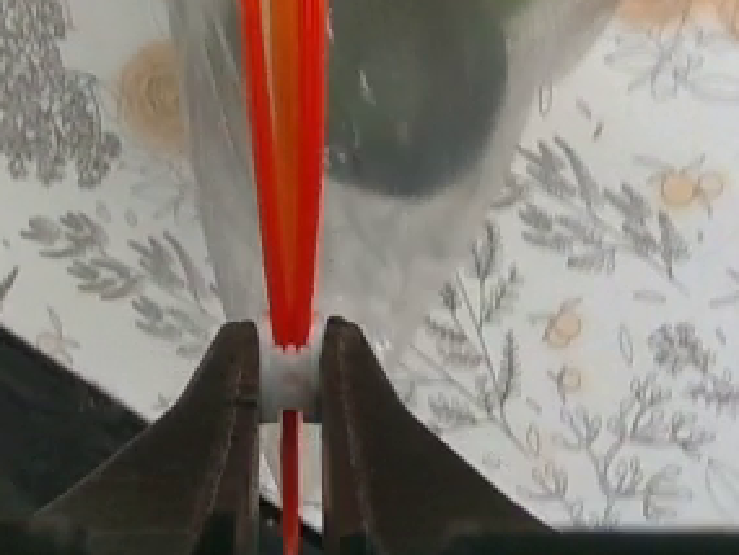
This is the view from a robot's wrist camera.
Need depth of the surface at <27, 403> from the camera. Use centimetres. Maybe 38.2cm.
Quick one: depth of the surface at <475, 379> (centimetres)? Around 37.2cm.
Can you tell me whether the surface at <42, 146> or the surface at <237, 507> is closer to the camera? The surface at <237, 507> is in front.
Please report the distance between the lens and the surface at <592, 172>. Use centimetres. The depth is 35.6cm.
